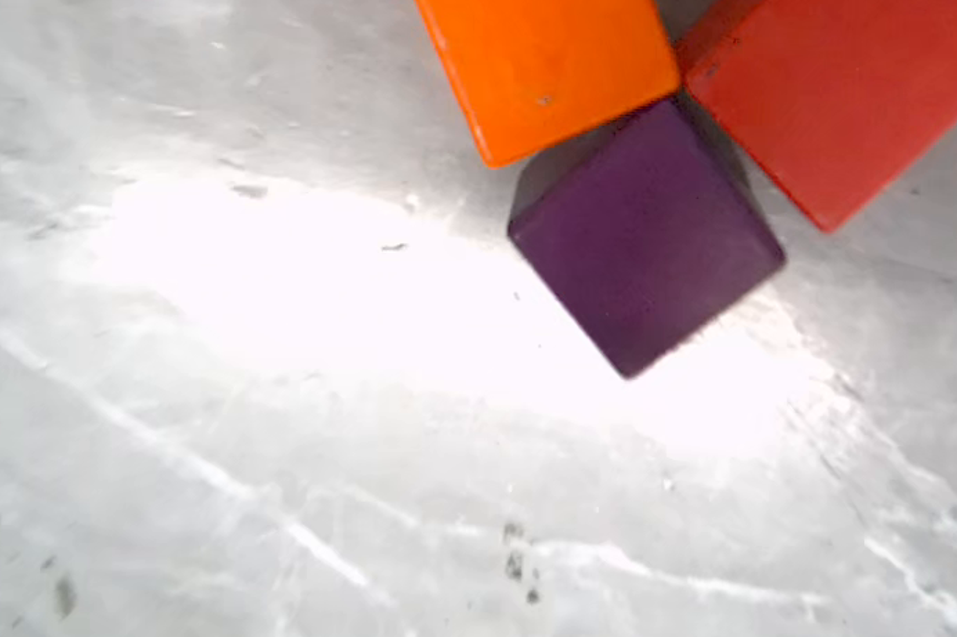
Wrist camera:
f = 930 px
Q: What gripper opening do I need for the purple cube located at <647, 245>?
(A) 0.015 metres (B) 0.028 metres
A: B
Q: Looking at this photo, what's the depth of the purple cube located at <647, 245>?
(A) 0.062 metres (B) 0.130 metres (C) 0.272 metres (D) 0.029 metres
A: B
